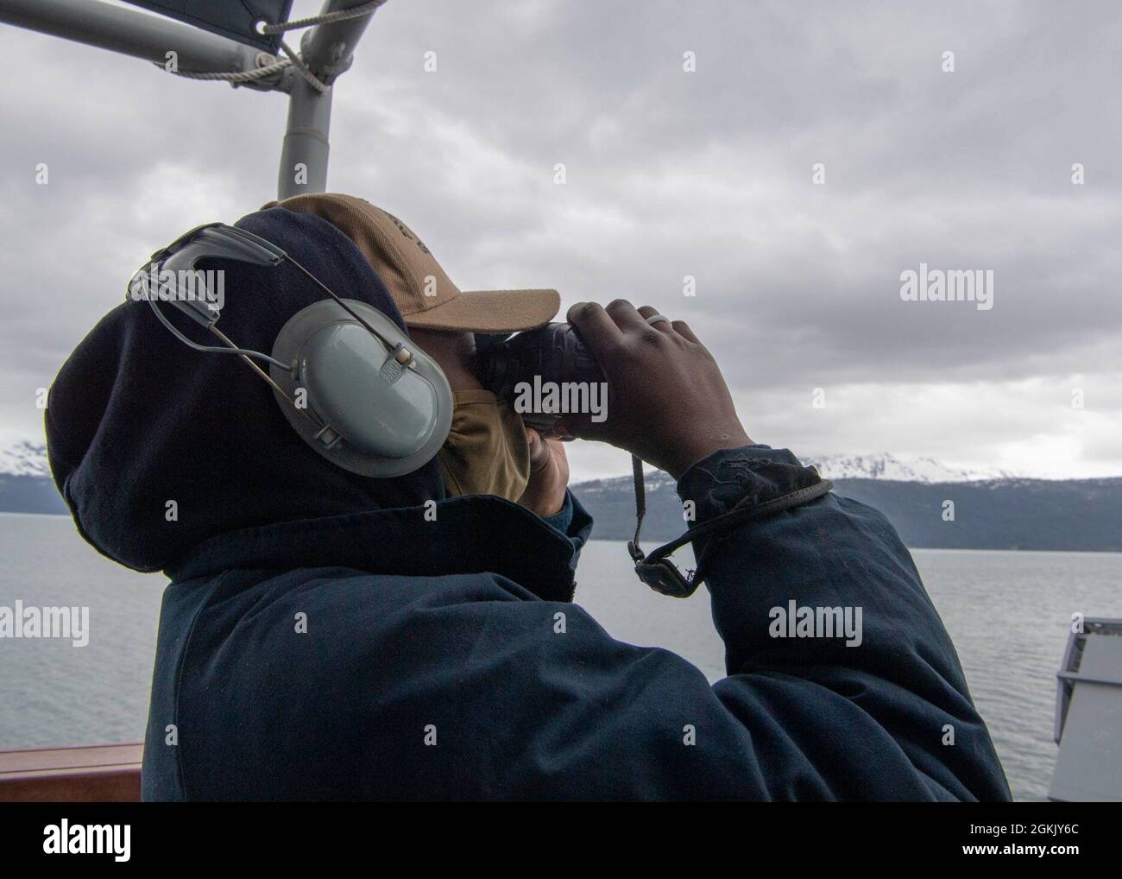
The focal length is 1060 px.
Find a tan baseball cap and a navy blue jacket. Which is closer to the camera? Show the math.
Tan baseball cap: pixel (425, 273), depth ≈ 73.9 cm
Navy blue jacket: pixel (548, 676), depth ≈ 54.8 cm
Depths: 54.8 < 73.9
Closer to the camera: navy blue jacket
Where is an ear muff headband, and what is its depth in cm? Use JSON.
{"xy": [318, 360], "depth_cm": 62.7}
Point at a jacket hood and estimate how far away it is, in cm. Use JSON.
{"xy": [208, 414], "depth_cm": 61.7}
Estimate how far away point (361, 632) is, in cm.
55.5
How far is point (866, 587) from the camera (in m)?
0.622
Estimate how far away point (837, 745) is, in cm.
55.3
